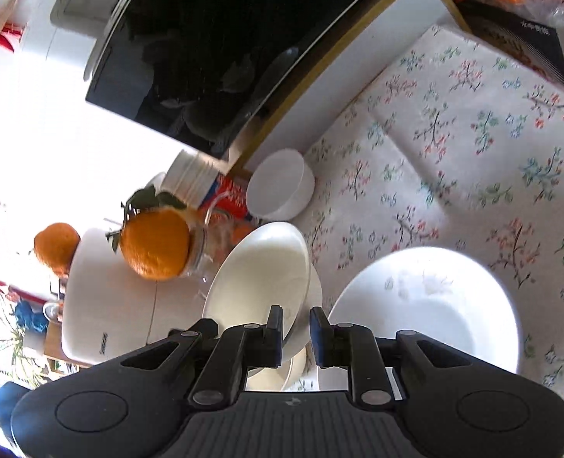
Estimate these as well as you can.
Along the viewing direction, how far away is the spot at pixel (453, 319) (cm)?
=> It's 19.3 cm away.
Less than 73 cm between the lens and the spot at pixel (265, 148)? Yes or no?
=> yes
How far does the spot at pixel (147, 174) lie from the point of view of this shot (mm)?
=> About 458 mm from the camera.
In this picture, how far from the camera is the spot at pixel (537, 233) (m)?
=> That's 0.156 m.
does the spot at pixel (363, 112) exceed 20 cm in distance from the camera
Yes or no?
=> yes
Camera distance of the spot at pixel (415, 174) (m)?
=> Depth: 0.271 m.
